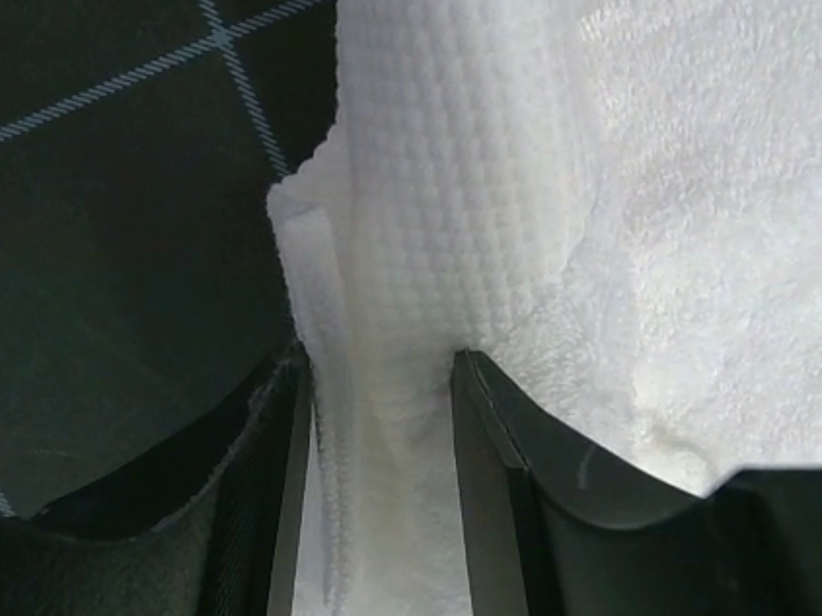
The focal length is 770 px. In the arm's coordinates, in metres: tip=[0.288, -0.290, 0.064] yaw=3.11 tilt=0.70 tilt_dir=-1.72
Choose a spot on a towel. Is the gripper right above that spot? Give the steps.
Towel: at (671, 149)
Spot straight below the gripper: (378, 361)
Gap right in the picture ~ 0.057 m
Gap up in the picture ~ 0.041 m
Picture right, in the arm's axes = (cos(yaw), sin(yaw)) = (cos(3.11), sin(3.11)) = (-1.000, 0.032)
Picture up, in the arm's axes = (-sin(yaw), cos(yaw)) = (-0.032, -1.000)
Move = gap right * picture right + gap up * picture up = 0.057 * (-1.000, 0.032) + 0.041 * (-0.032, -1.000) = (-0.058, -0.039) m
Goal = tip + move = (0.288, -0.290) + (-0.058, -0.039) = (0.230, -0.329) m
Length of the move = sqrt((-0.058)**2 + (-0.039)**2) = 0.070 m
Lined up (within 0.02 m)? 0.070 >= 0.02, so no
